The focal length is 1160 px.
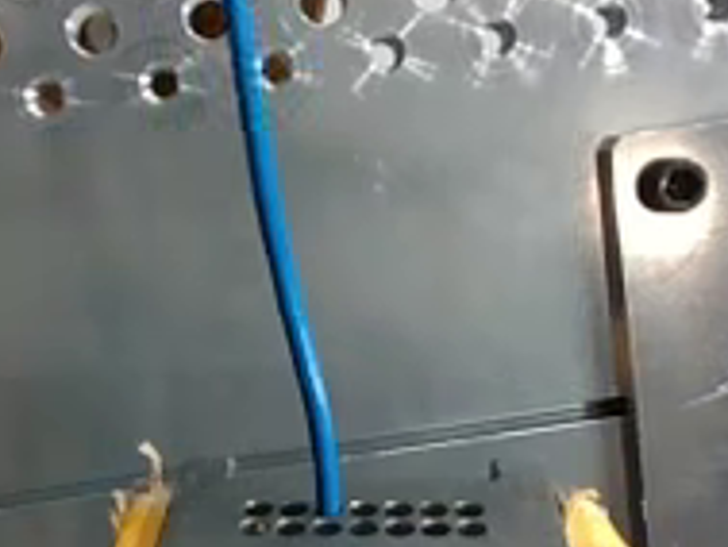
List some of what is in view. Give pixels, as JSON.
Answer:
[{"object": "blue cable", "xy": [271, 209]}]

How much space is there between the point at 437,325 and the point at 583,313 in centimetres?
2.7

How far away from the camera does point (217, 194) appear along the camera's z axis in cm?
20.8

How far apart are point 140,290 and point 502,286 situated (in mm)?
66

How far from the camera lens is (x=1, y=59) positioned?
20.3 centimetres

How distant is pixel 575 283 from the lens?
216 millimetres

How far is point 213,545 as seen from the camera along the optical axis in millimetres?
109

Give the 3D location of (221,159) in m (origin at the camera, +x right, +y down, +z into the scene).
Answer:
(-0.025, -0.020, 0.208)

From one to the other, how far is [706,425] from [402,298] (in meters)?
0.061

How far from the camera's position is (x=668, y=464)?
0.216 meters

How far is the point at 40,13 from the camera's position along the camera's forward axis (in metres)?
0.203

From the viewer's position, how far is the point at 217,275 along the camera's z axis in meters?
0.209

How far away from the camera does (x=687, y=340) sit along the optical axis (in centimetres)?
21.4

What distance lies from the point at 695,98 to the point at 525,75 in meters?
0.031

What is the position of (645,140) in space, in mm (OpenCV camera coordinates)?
(50, -24, 211)
